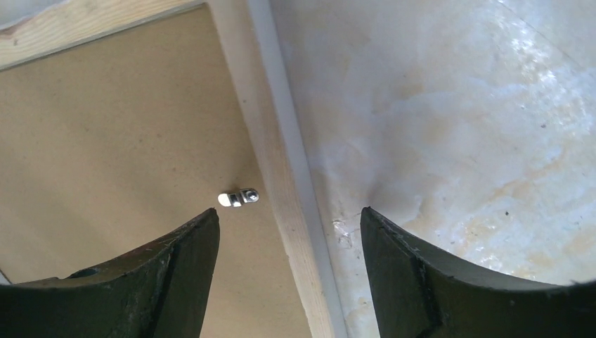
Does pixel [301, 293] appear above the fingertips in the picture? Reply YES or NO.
NO.

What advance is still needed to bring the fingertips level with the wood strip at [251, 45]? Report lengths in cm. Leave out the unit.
3.2

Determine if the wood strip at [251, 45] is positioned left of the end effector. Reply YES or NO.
YES.

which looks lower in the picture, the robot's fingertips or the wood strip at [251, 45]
The robot's fingertips.

